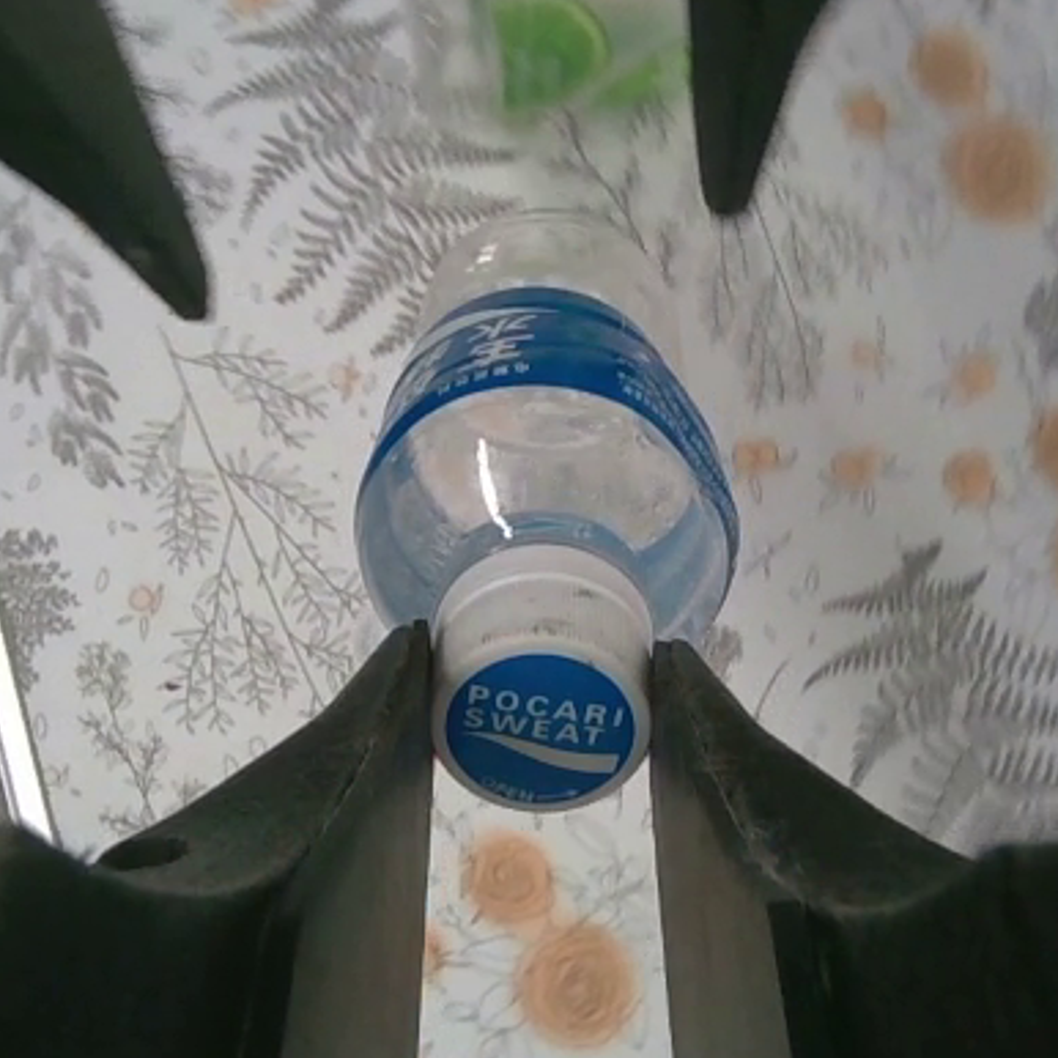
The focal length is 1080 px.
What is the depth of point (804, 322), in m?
0.385
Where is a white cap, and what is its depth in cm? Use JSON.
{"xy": [541, 727], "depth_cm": 13.6}
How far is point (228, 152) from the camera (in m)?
0.375
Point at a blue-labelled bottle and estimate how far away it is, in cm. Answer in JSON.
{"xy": [546, 516], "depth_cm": 15.5}
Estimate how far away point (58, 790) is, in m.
0.349
